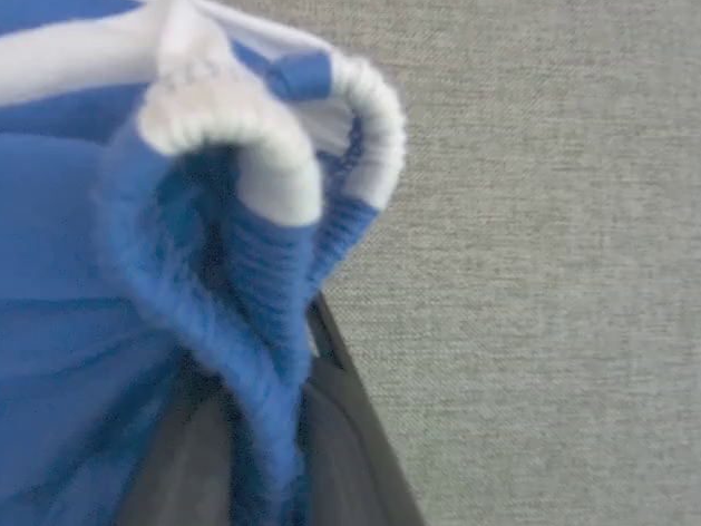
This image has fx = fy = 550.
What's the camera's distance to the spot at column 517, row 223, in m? 0.125 m
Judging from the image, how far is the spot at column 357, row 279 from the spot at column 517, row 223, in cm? 3.6 cm
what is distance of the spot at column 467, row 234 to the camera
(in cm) 12.2 cm
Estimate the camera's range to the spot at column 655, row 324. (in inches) 5.2 in
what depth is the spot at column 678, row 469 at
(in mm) 135 mm
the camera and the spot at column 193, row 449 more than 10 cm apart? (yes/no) No
